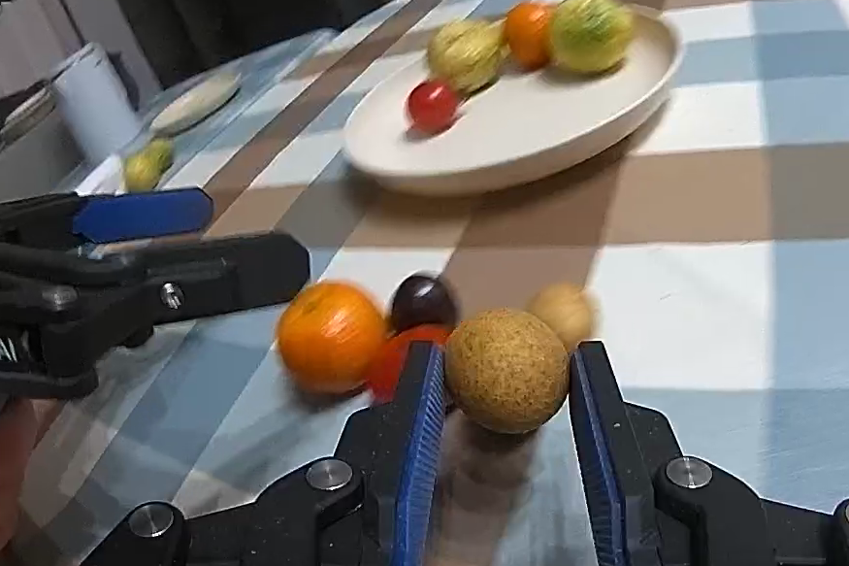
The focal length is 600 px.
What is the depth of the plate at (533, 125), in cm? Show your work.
True span ≈ 19.0 cm
Edges: (344, 151), (674, 72)
Span in pixels = √((674 − 344)² + (151 − 72)²) = 339 px
Depth = focal length × true span ÷ span in pixels = 600 × 19.0 ÷ 339 = 33.6 cm
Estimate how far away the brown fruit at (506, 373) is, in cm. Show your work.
True span ≈ 2.7 cm
Edges: (506, 309), (506, 432)
Span in pixels = 432 − 309 = 123 px
Depth = focal length × true span ÷ span in pixels = 600 × 2.7 ÷ 123 = 13.2 cm
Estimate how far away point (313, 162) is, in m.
0.397
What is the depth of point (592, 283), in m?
0.221
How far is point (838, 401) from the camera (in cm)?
14.7
